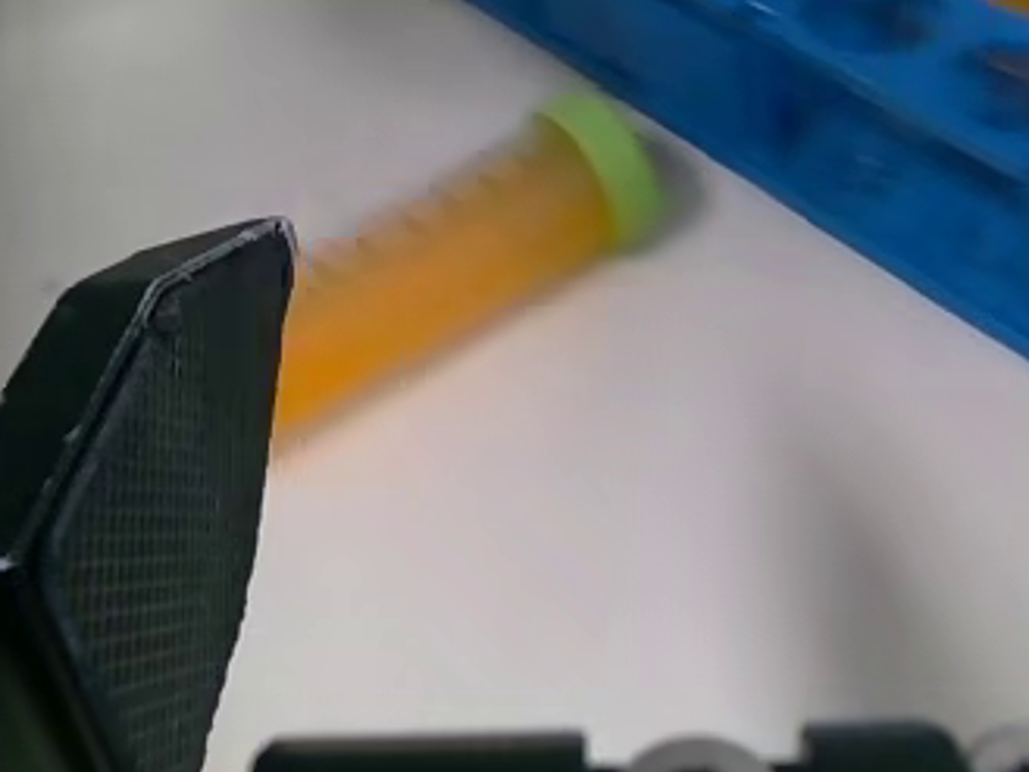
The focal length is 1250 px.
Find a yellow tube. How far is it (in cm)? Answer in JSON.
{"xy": [567, 192], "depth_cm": 25.6}
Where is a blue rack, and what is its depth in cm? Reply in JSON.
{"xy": [811, 32], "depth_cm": 24.7}
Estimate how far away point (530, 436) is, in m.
0.234
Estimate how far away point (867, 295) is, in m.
0.253
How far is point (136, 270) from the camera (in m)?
0.084
